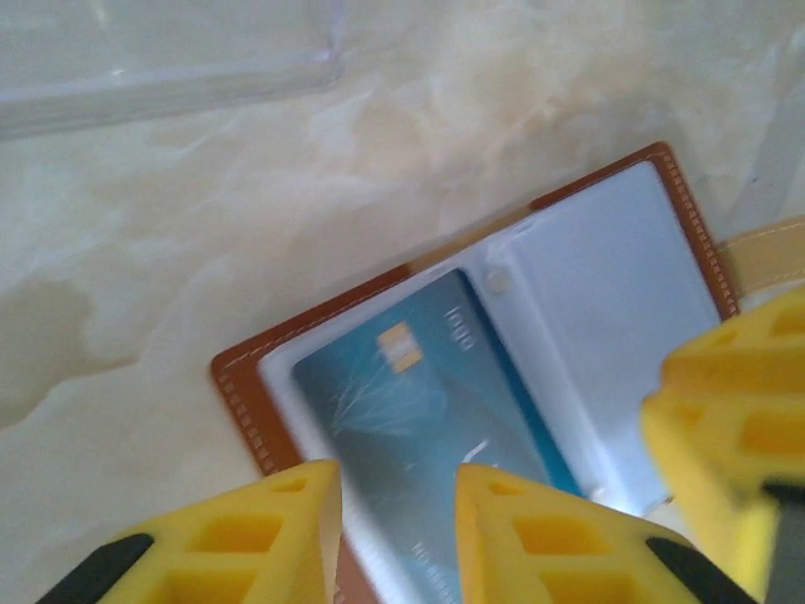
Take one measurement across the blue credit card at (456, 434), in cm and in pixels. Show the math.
Physical size ≈ 5.3 cm
Edges: (358, 492), (528, 393)
Size in the image = sqrt((528 - 358)^2 + (492 - 393)^2) = 197 px
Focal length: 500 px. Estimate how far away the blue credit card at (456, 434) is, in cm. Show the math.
Distance from the camera = focal length * physical size / size in the image = 500 * 5.3 / 197 = 13.5 cm
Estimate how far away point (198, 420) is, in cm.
12.1
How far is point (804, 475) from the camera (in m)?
0.073
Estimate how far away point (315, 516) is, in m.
0.070
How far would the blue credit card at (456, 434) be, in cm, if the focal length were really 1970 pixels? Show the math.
Distance from the camera = focal length * physical size / size in the image = 1970 * 5.3 / 197 = 53.0 cm
